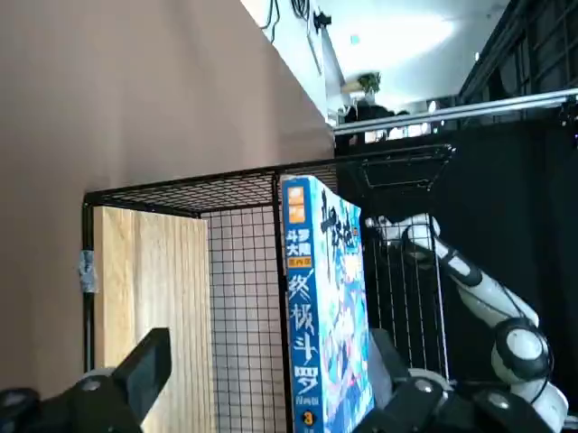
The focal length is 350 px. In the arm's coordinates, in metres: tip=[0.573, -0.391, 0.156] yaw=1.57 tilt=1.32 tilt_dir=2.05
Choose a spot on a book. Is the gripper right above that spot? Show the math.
Book: at (331, 394)
Going straight down, the gripper lands at: (16, 335)
Offset right in the image ~ 0.073 m
Offset up in the image ~ -0.032 m
Image right, in the arm's axes = (cos(yaw), sin(yaw)) = (cos(1.57), sin(1.57)) = (0.001, 1.000)
Image up, in the arm's axes = (-sin(yaw), cos(yaw)) = (-1.000, 0.001)
Move = offset right * image right + offset up * image up = 0.073 * (0.001, 1.000) + (-0.032) * (-1.000, 0.001) = (0.032, 0.073) m
New position = tip + move = (0.573, -0.391) + (0.032, 0.073) = (0.605, -0.318) m
Length of the move = sqrt(0.032**2 + 0.073**2) = 0.080 m
Lined up (within 0.02 m)? 0.080 >= 0.02, so no
